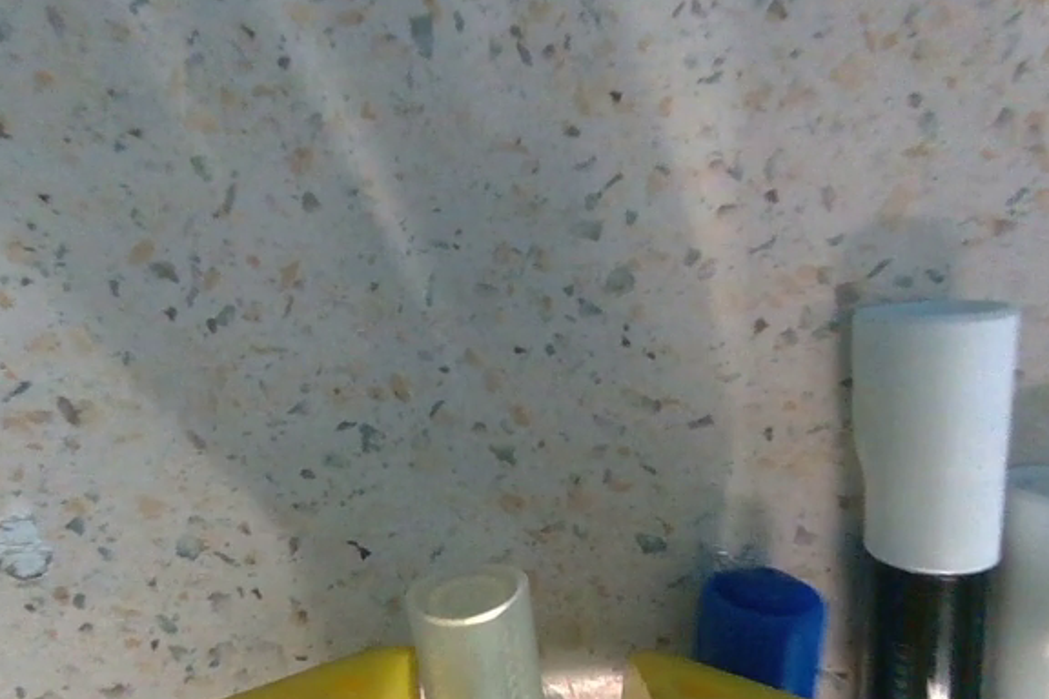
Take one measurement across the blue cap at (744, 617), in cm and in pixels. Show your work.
Real size ≈ 1.5 cm
Edge pixels: (700, 602), (820, 644)
Size in the image = sqrt((820 - 700)^2 + (644 - 602)^2) = 127 px
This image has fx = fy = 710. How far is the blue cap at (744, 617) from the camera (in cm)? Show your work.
Distance from the camera = focal length * real size / size in the image = 710 * 1.5 / 127 = 8.4 cm
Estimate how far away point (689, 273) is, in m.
0.09
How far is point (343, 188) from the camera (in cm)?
8.2
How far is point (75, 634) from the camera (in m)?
0.09
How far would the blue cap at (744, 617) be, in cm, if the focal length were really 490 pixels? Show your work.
Distance from the camera = focal length * real size / size in the image = 490 * 1.5 / 127 = 5.8 cm
